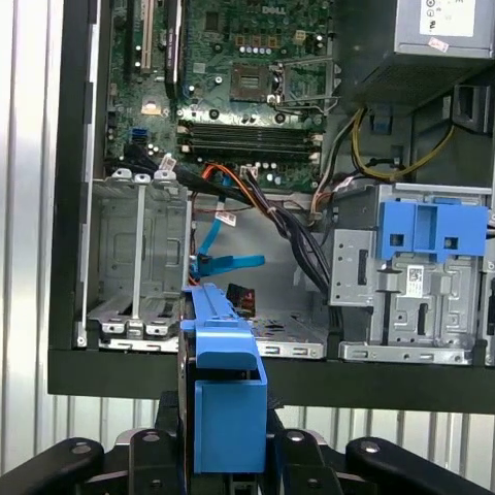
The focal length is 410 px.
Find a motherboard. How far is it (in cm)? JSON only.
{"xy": [223, 81], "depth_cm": 46.2}
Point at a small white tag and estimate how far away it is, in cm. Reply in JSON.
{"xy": [415, 270], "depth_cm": 32.2}
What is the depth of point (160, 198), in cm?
43.6
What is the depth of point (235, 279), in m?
0.484
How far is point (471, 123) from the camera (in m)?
0.325
